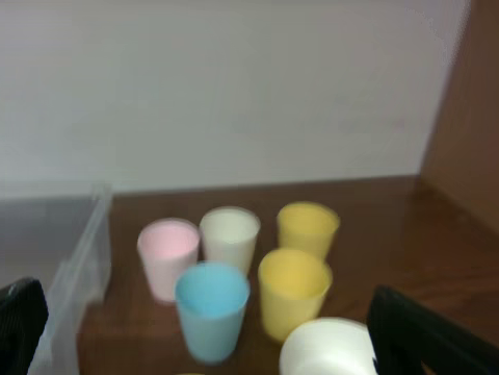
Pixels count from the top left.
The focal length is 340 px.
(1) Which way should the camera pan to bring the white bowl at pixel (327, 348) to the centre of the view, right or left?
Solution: right
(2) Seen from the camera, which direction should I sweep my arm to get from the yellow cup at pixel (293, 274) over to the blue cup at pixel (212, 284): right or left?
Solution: left
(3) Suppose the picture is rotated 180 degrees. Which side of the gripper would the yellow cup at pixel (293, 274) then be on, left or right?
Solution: left
